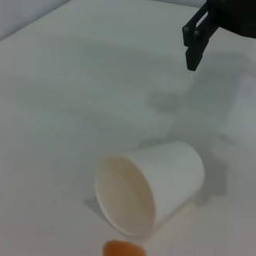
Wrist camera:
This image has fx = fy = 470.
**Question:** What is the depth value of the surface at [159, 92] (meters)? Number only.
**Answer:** 0.640

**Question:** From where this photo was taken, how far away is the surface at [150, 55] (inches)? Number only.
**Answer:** 29.2

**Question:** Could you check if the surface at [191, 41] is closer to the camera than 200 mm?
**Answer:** No

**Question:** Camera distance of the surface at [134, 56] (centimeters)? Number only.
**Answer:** 73.5

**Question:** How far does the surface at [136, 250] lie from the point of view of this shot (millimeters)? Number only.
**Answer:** 399

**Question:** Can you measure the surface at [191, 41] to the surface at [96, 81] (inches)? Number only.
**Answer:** 9.2

